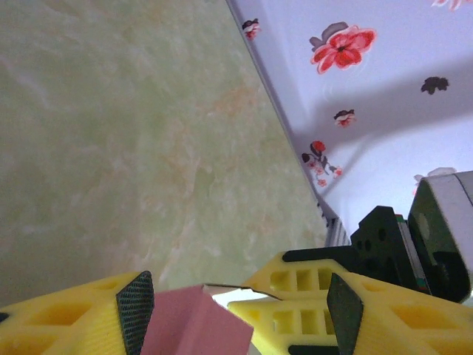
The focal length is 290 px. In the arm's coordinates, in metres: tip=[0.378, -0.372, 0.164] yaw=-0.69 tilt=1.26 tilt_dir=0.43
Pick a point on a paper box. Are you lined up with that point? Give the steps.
Paper box: pixel (191, 323)
Going straight down, the gripper lands at: (42, 296)
Gap right in the image ≈ 0.015 m
Gap up in the image ≈ -0.015 m
Image right, in the arm's axes = (cos(yaw), sin(yaw)) = (cos(-0.69), sin(-0.69)) = (0.771, -0.637)
Image up, in the arm's axes = (-sin(yaw), cos(yaw)) = (0.637, 0.771)
Move = gap right * image right + gap up * image up = 0.015 * (0.771, -0.637) + (-0.015) * (0.637, 0.771) = (0.002, -0.021) m
Target = tip + move = (0.378, -0.372) + (0.002, -0.021) = (0.380, -0.393) m
Length of the move = sqrt(0.002^2 + (-0.021)^2) = 0.021 m
Lined up (within 0.02 m)? 0.021 >= 0.02, so no
